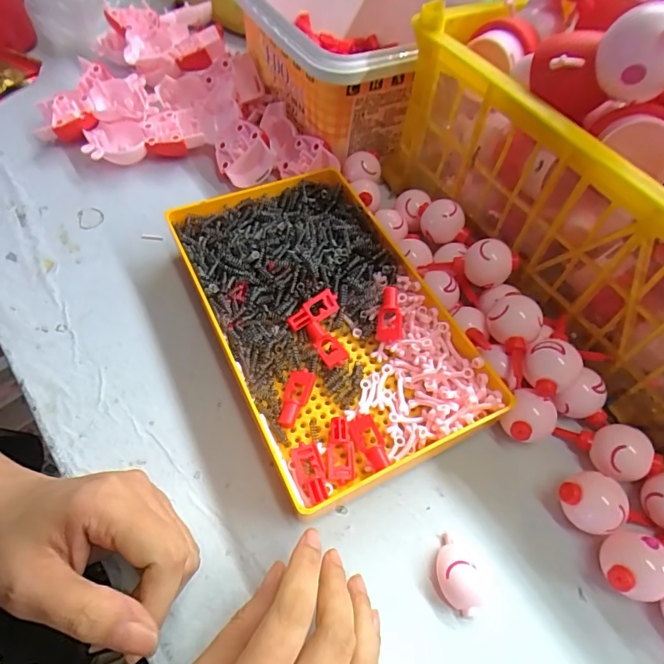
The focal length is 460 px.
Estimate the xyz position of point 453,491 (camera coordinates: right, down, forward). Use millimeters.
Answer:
(76, 100, 288)

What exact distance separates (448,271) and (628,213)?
120mm

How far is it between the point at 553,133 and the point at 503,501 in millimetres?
229

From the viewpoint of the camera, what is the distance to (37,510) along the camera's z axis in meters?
0.20

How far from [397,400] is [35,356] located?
9.89 inches

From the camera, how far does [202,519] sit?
26.8 centimetres

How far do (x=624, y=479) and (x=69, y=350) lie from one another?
0.38 metres

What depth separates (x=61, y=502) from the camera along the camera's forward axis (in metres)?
0.20

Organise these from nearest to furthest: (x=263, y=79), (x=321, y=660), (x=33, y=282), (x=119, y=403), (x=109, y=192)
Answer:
(x=321, y=660), (x=119, y=403), (x=33, y=282), (x=109, y=192), (x=263, y=79)

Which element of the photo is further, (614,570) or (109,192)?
(109,192)

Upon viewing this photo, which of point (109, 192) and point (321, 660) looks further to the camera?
point (109, 192)

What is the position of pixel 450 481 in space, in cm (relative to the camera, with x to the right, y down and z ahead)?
(7.5, 9.5, 29.1)

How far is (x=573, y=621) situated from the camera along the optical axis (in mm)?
252

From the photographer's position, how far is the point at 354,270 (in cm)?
33.8

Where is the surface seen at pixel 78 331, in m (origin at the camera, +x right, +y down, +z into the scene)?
(-0.184, 0.000, 0.332)

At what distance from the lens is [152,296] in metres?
0.35

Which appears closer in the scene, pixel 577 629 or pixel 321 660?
pixel 321 660

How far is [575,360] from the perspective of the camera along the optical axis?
289 millimetres

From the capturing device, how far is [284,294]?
0.33 meters

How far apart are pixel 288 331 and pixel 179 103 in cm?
31.0

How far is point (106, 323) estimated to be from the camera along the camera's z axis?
1.106 feet

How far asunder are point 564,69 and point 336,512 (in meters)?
0.30

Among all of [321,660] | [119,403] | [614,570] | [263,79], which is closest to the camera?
[321,660]
